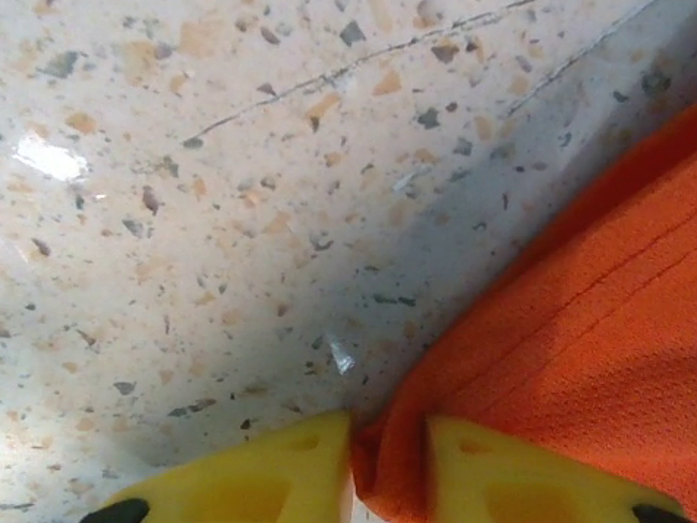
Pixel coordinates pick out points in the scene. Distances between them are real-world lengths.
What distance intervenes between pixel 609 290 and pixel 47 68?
0.078 metres

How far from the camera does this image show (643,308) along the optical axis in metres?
0.084

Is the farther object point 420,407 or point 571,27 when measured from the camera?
point 420,407

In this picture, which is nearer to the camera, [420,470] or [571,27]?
[571,27]

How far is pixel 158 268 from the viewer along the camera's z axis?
76mm

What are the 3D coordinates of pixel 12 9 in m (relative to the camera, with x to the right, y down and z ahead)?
(-0.035, -0.027, 0.060)

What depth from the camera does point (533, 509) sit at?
7.1cm

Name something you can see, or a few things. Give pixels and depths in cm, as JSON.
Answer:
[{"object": "t-shirt", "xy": [674, 325], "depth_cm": 8.7}]

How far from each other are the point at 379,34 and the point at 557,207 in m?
0.034

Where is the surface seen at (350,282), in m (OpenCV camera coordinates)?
(0.000, 0.003, 0.080)

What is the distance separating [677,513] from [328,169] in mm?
56

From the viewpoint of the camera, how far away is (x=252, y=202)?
0.073 metres

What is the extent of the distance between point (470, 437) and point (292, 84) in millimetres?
53

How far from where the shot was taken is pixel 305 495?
0.067 m

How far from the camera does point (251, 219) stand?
0.074m

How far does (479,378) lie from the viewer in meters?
0.087

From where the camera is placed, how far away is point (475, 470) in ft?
0.230
